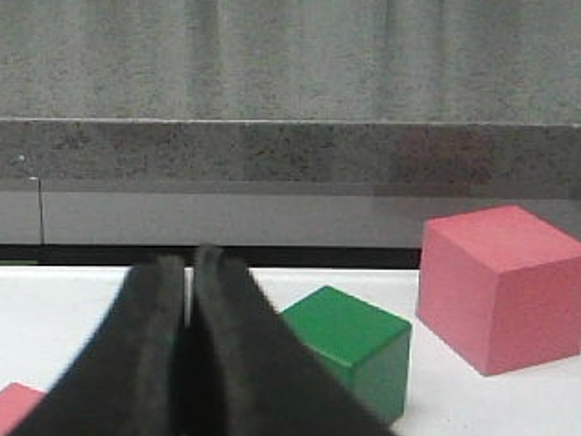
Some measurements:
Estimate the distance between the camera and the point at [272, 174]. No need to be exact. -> approximately 55cm
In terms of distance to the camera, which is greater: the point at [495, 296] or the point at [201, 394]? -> the point at [495, 296]
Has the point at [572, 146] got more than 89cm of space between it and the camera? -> no
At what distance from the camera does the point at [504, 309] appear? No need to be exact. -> approximately 47cm
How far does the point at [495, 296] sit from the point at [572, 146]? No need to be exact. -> approximately 14cm
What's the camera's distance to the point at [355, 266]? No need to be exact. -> approximately 59cm
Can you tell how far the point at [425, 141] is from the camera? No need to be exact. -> approximately 55cm
